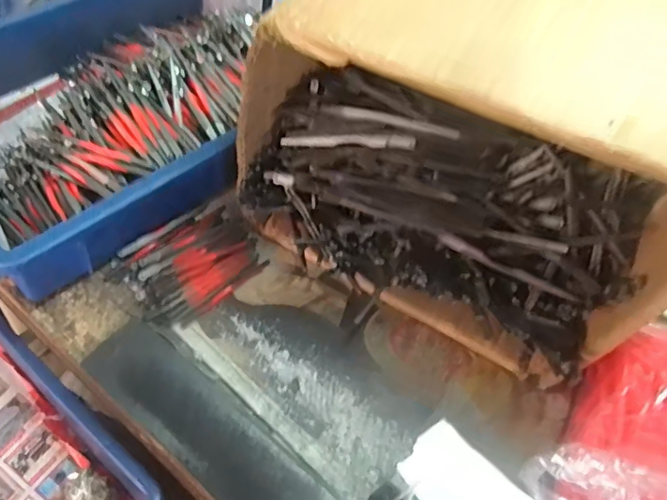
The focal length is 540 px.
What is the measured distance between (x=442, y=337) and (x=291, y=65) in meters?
0.25

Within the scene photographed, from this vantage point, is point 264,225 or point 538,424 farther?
point 264,225

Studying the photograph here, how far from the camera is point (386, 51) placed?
328mm

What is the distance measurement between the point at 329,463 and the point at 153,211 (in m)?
0.25

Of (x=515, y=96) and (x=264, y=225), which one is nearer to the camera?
(x=515, y=96)

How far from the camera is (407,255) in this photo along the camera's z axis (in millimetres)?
434

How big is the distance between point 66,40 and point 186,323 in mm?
399

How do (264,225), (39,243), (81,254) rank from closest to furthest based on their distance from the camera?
1. (39,243)
2. (81,254)
3. (264,225)

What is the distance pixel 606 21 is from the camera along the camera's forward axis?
336 mm

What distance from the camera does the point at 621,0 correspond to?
0.35m

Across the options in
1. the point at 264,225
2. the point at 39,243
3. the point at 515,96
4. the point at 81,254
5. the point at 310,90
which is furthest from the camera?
the point at 264,225

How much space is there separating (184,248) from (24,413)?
0.22 m

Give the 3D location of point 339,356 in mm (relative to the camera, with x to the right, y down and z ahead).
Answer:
(1, 87, 440)

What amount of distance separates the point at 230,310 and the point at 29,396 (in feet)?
0.71

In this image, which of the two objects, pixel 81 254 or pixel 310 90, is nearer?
pixel 81 254

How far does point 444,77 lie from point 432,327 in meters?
0.22

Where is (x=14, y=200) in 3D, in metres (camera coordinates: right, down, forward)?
(-0.266, -0.043, 0.415)

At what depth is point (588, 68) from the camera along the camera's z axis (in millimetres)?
321

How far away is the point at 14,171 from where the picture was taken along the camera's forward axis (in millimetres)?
422

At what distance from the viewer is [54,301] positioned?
0.41 metres

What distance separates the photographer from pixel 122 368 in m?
0.38

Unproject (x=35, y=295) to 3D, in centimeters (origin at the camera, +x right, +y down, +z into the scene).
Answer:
(-24.4, 3.7, 40.2)

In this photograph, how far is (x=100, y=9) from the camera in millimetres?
620
